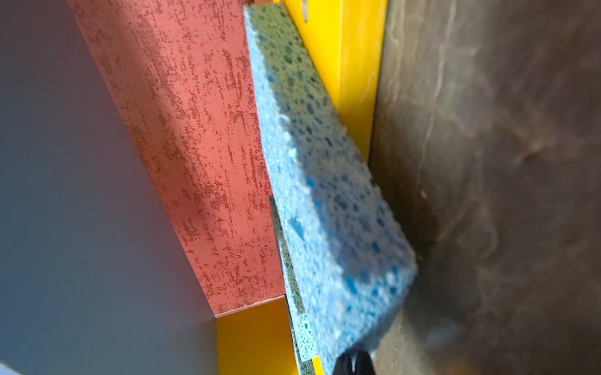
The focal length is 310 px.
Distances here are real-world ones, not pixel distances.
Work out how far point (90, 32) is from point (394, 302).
43.5 cm.
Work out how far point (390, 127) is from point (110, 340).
19.7 cm.
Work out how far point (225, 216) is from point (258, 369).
26.9 cm.
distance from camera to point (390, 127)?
8.5 cm.
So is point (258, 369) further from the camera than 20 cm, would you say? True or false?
True.
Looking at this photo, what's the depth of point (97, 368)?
17.7 cm.
